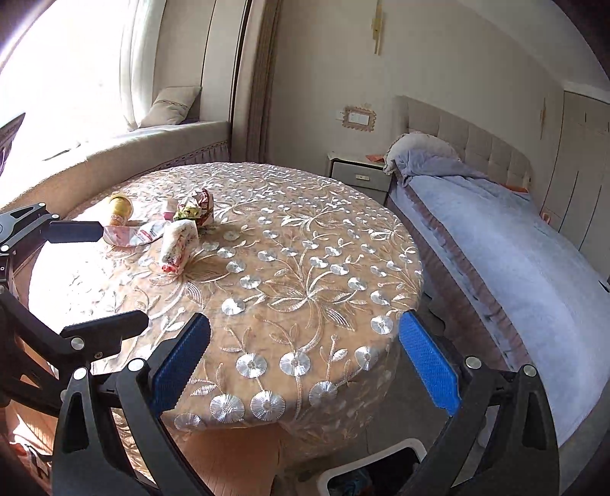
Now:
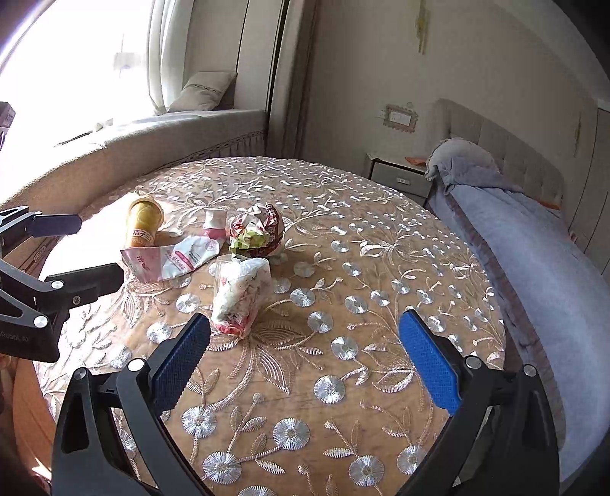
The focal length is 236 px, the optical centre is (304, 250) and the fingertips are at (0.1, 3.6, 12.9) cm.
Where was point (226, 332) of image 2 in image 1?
[166, 270]
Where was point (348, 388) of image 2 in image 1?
[247, 307]
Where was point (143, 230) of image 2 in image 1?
[118, 215]
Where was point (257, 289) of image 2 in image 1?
[187, 239]
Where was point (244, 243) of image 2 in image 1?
[183, 214]
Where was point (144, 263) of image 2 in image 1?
[117, 234]
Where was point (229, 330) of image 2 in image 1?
[168, 268]
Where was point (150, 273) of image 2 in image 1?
[121, 240]
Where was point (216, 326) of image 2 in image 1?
[161, 267]
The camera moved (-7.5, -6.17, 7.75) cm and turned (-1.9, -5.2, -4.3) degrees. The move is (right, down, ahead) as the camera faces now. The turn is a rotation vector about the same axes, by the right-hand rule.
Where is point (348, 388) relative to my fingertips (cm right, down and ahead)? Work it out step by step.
Match in image 1: (247, 307)
Lens distortion: too large to triangulate
Depth ≈ 15.8 cm
Right of the camera ≈ 3.4 cm
Down from the camera ≈ 10.8 cm
Offset = (right, down, depth) − fingertips = (3.4, 10.8, 15.8) − (0.1, 3.6, 12.9) = (3.3, 7.2, 2.9) cm
Between the fingers? no
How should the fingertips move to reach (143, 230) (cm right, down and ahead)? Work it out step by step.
Match in image 1: (118, 215)
Lens distortion: too large to triangulate
Depth ≈ 22.7 cm
Right of the camera ≈ -18.7 cm
Down from the camera ≈ -2.3 cm
Offset = (right, down, depth) − fingertips = (-18.7, -2.3, 22.7) − (0.1, 3.6, 12.9) = (-18.8, -5.9, 9.8) cm
Between the fingers? no
